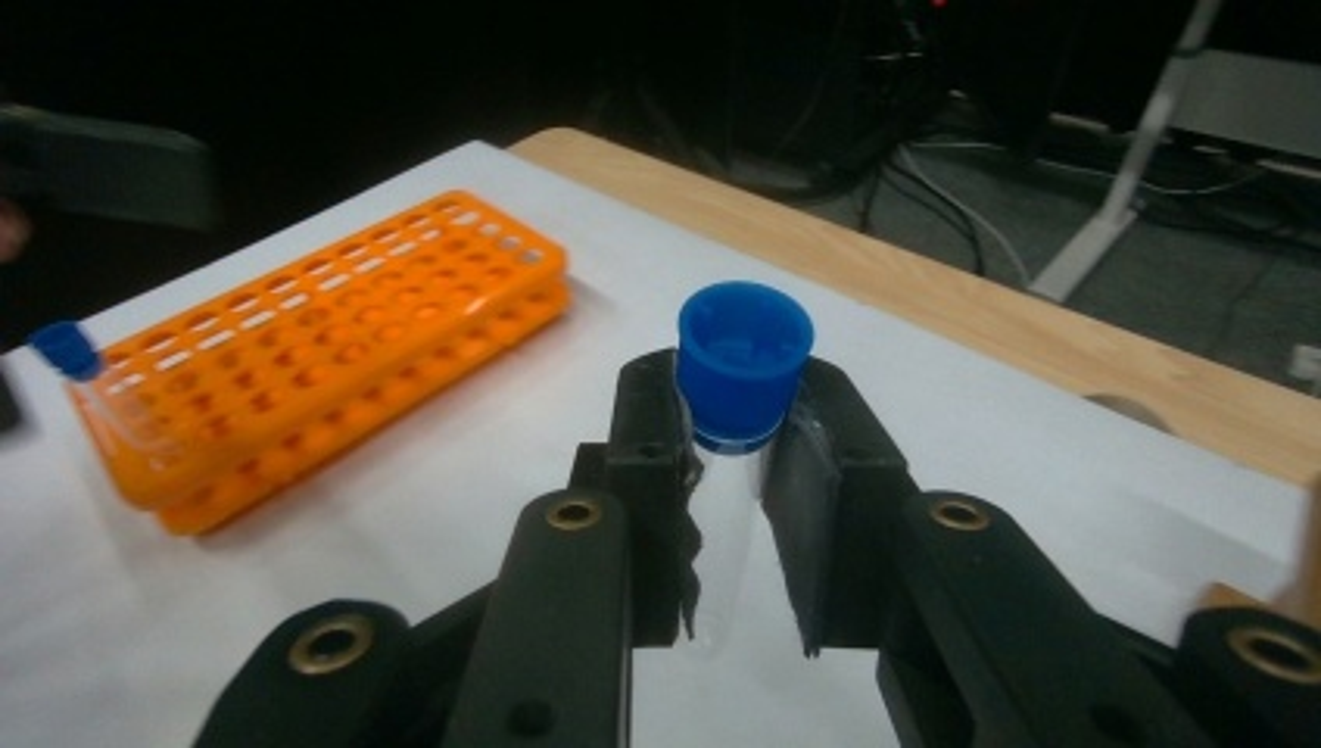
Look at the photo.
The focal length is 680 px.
In real life, the one that is shorter in length out of the blue cap @ (746, 325) and the orange rack @ (288, 366) is the blue cap.
From the camera's view, relative to the orange rack @ (288, 366), the blue cap @ (746, 325) is on the right.
The depth of the orange rack @ (288, 366) relative to the blue cap @ (746, 325), from the camera's perspective: farther.
